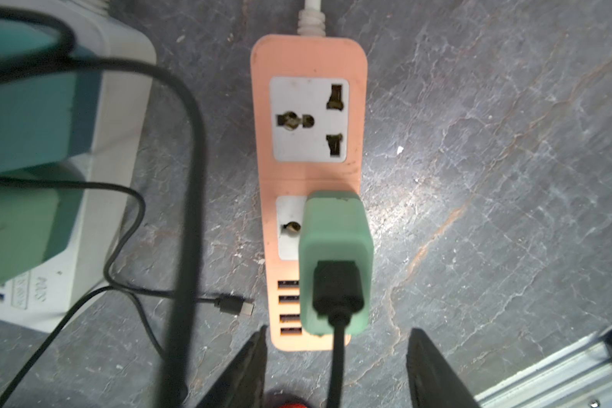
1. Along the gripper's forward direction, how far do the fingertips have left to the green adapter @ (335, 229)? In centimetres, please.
2.0 centimetres or so.
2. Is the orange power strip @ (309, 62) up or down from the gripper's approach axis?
Move up.
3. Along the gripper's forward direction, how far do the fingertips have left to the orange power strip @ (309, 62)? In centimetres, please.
5.6 centimetres or so.
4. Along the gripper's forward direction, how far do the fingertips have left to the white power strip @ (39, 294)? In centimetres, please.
3.9 centimetres or so.
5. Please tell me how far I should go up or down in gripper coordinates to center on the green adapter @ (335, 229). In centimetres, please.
The gripper should go 3.7 centimetres up.
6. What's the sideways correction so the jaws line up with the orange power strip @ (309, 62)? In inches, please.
Just about 0.4 inches left.
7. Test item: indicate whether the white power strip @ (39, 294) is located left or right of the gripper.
I'm going with left.
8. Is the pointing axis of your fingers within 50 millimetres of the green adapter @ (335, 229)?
Yes.
